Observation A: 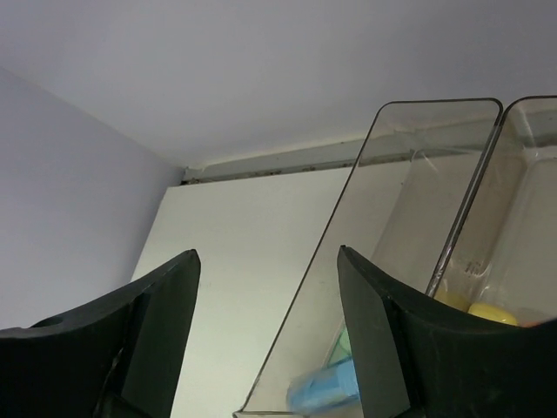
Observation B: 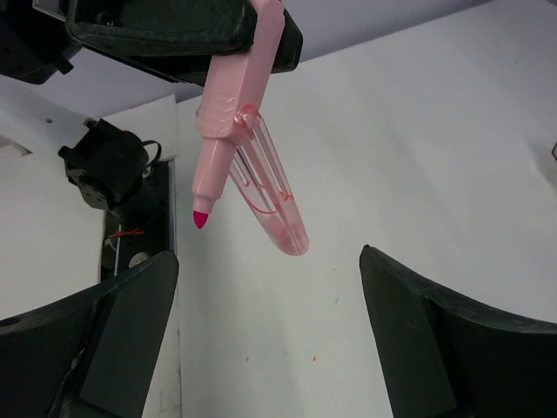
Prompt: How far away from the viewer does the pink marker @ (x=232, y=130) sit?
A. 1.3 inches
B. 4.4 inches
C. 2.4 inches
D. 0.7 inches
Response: B

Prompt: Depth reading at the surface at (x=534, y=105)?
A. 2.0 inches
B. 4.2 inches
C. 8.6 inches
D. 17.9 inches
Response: D

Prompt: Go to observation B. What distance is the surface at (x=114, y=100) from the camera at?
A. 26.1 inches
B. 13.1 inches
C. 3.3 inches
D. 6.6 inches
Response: A

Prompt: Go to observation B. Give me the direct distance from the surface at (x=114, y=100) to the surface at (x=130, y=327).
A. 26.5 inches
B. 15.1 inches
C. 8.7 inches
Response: A

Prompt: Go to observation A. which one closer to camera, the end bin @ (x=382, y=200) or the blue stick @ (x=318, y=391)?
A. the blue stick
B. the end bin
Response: A

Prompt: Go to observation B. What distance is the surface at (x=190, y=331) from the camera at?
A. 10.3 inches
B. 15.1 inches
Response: B

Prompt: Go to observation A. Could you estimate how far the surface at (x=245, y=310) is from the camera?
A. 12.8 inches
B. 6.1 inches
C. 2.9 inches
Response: A

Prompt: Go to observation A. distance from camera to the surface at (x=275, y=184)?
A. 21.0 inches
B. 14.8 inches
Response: B

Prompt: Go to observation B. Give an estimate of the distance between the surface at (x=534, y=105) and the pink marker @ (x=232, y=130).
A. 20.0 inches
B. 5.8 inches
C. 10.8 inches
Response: A

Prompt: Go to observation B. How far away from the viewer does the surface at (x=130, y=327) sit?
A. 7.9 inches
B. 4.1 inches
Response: B

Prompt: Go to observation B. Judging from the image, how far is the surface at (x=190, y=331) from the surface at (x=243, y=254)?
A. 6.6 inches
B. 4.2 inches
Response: B

